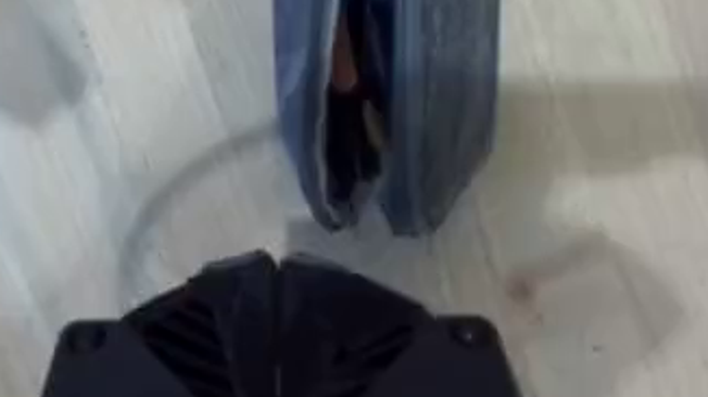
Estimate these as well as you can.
Depth to point [105, 348], please.
1) 0.157 m 2) 0.100 m
-> 1
Point [559, 341]: less than 0.2 m from camera?
1) No 2) Yes
-> 1
Depth of point [387, 259] from the viewer?
1) 0.763 m 2) 0.349 m
-> 2
What's the camera depth reading for point [563, 324]?
1) 0.522 m 2) 0.347 m 3) 0.231 m
-> 2
